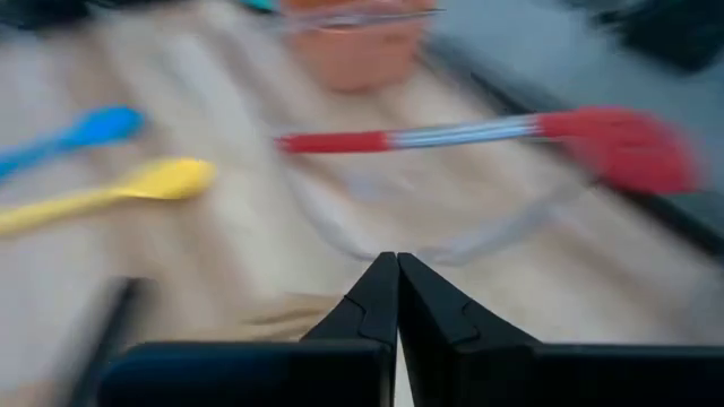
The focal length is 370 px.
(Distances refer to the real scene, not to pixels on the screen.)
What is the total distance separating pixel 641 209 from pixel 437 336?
370mm

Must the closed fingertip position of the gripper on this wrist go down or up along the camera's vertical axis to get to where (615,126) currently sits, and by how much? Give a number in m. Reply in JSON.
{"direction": "up", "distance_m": 0.071}

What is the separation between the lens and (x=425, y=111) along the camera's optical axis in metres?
0.42

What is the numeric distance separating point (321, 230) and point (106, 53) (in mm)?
408

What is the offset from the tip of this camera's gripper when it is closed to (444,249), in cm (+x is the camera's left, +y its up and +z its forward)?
(-5.7, -1.7, 19.4)

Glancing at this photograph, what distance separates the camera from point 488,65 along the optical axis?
0.46 metres

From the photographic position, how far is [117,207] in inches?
12.40

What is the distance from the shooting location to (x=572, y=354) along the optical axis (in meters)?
0.04

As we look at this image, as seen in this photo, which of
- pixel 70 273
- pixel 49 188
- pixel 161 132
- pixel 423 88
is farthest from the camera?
pixel 423 88

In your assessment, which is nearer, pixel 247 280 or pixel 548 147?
pixel 247 280

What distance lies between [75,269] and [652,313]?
43.6 cm

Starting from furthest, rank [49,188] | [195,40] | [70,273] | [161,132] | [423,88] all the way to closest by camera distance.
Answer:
[195,40]
[423,88]
[161,132]
[49,188]
[70,273]

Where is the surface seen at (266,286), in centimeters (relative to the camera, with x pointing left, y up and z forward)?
(7.2, -6.0, 27.6)

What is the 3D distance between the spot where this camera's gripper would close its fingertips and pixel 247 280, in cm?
19.8

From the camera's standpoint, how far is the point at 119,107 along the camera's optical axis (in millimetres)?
394

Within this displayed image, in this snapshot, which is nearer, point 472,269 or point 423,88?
point 472,269

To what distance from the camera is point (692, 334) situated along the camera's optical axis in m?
0.26

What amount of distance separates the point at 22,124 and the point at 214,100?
0.640 ft

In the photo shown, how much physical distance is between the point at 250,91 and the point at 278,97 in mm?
38

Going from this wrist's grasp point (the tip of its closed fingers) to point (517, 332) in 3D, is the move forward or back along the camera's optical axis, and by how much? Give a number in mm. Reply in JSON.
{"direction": "back", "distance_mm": 49}

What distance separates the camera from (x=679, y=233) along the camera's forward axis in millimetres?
321

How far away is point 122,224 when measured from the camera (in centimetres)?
30.5

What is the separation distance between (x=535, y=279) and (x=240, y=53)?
17.29 inches

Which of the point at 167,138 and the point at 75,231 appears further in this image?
the point at 167,138

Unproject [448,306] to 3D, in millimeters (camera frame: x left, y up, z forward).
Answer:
(-16, -19, 69)

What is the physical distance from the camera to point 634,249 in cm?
30.9

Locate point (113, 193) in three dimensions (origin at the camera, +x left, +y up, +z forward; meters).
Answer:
(0.211, 0.010, 0.310)
